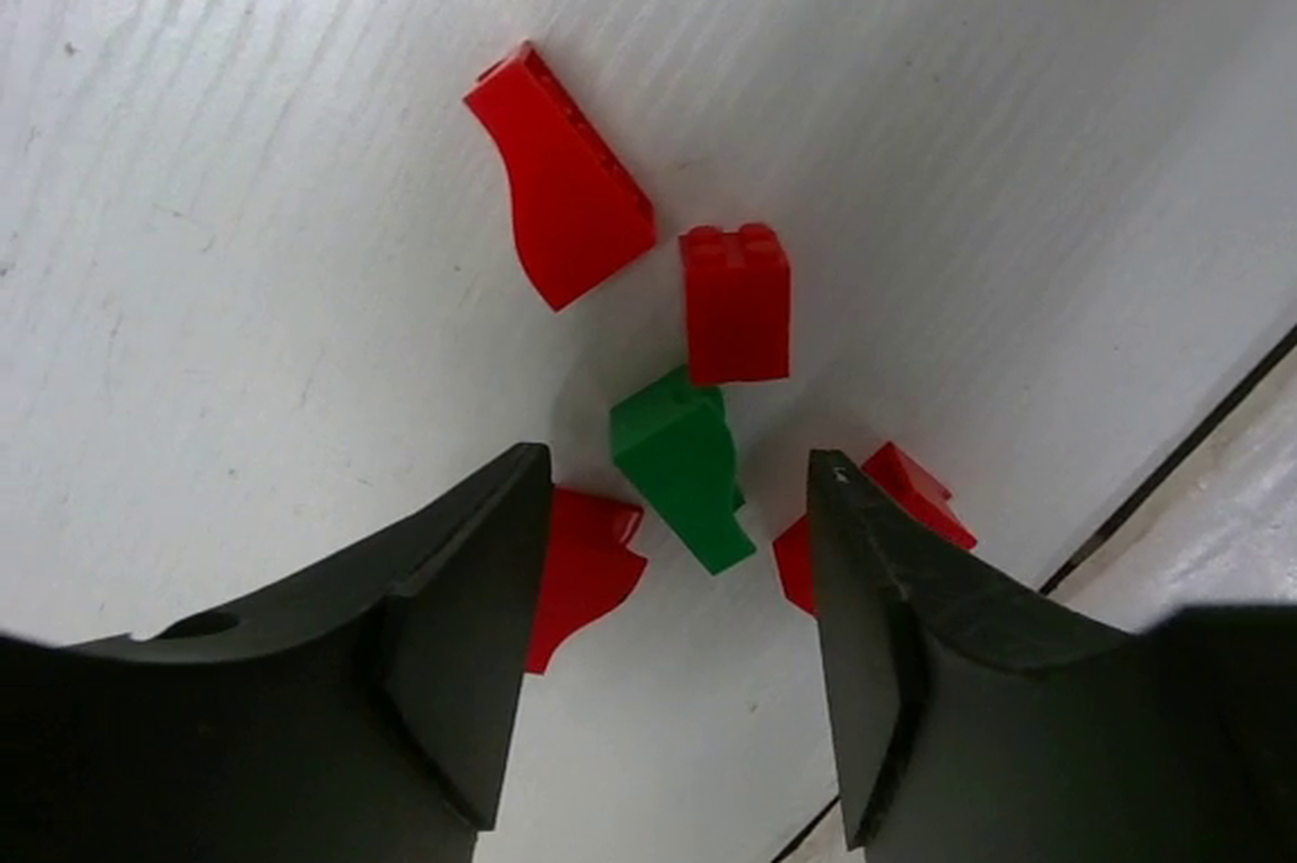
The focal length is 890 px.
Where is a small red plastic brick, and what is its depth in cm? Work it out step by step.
Pixel: (584, 222)
Opposite edges: (479, 84), (613, 274)
Apparent size = sqrt((613 - 479)**2 + (274 - 84)**2) = 232 px
Actual size ~ 3.2 cm
Distance from the camera = focal length * actual size / apparent size = 890 * 3.2 / 232 = 12.3 cm
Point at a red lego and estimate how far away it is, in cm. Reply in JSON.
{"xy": [891, 466], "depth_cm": 16.3}
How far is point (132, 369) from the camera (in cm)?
14.5
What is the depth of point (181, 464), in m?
0.155
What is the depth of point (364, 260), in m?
0.141
